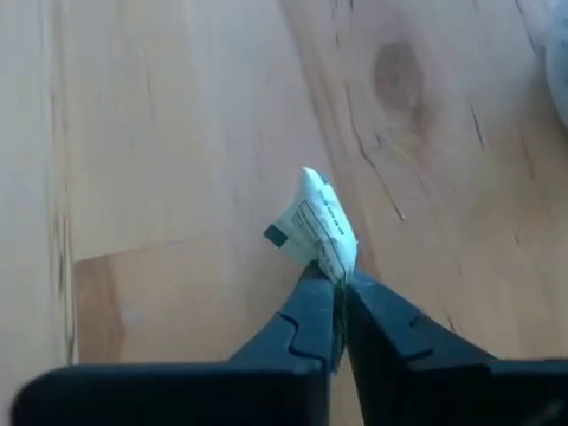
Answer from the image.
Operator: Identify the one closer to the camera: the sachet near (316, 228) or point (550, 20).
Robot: the sachet near (316, 228)
